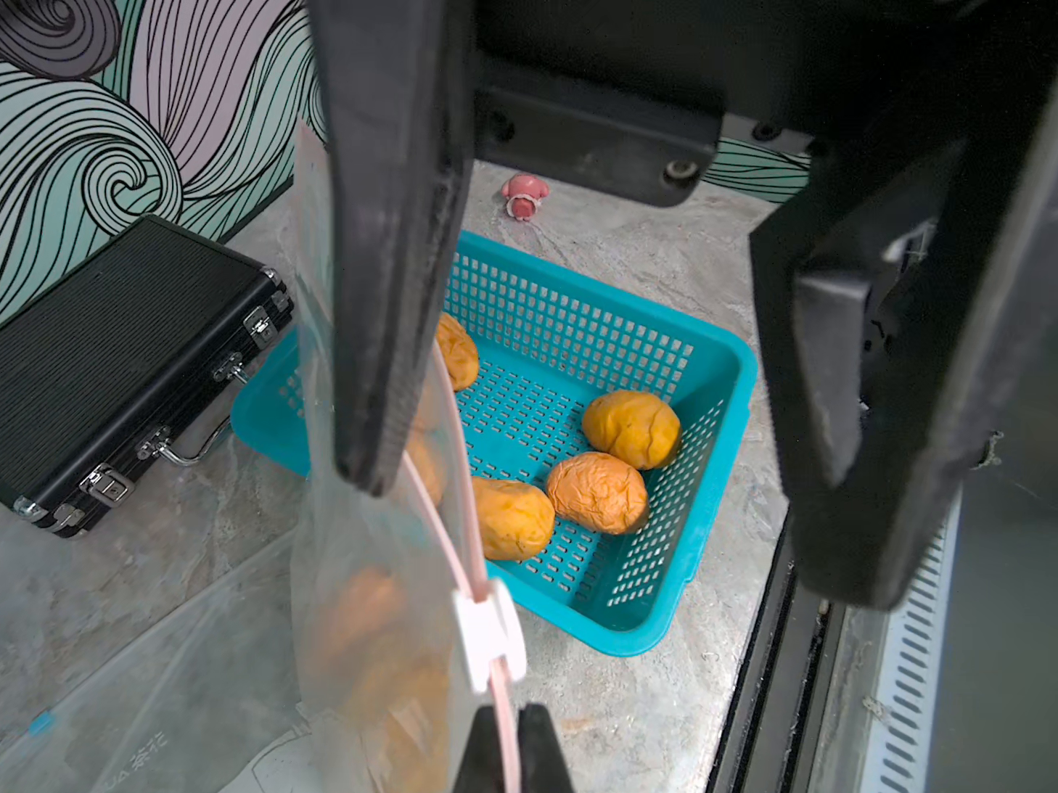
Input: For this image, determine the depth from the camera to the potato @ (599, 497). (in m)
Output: about 0.389m
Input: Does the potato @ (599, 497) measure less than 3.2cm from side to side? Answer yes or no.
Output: no
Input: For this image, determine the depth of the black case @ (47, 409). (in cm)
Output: about 43.9cm
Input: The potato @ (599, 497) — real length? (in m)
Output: about 0.083m
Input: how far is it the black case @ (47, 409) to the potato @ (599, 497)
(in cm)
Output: about 49.5cm
